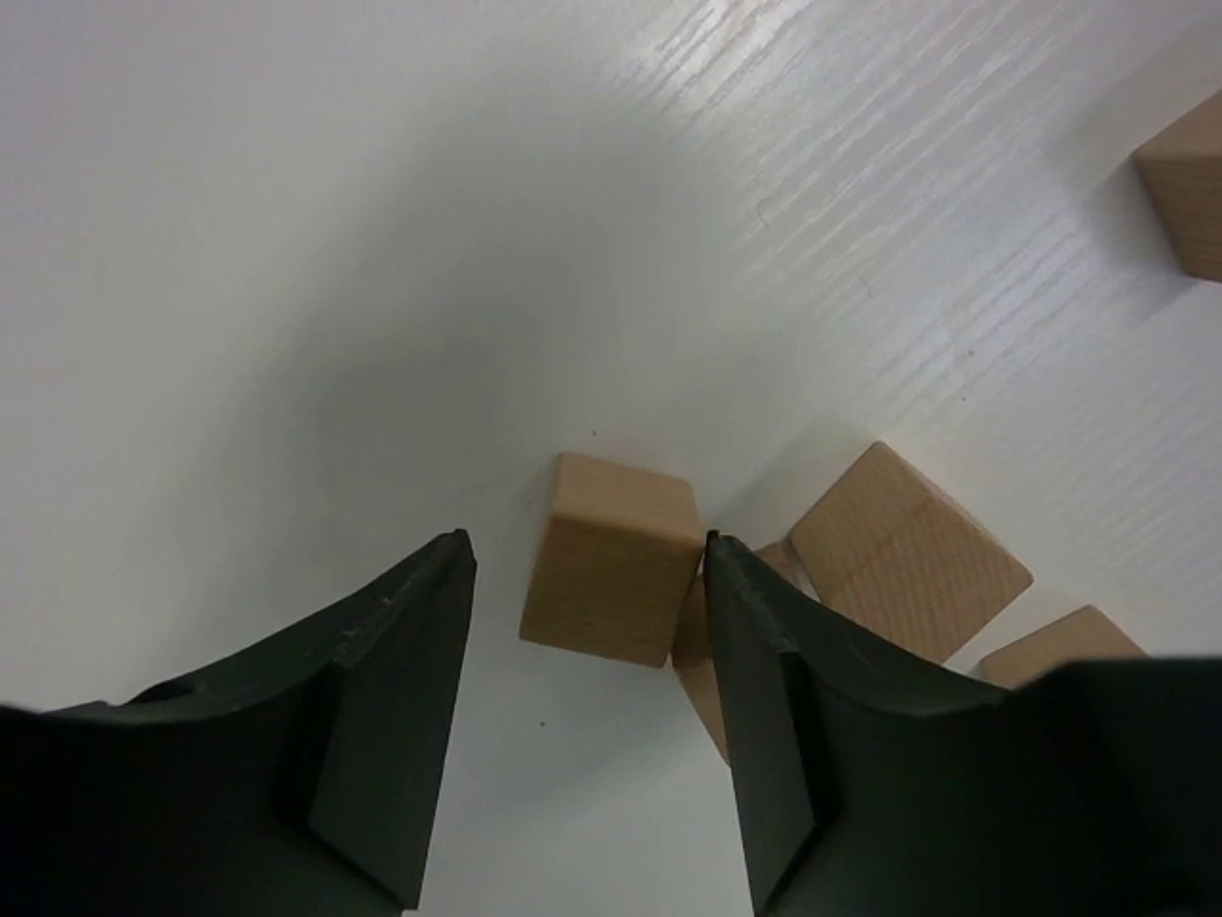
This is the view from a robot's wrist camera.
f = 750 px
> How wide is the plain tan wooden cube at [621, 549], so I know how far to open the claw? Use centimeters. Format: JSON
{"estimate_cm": 2.8}
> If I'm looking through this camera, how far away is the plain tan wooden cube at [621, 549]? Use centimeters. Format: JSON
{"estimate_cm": 13.5}
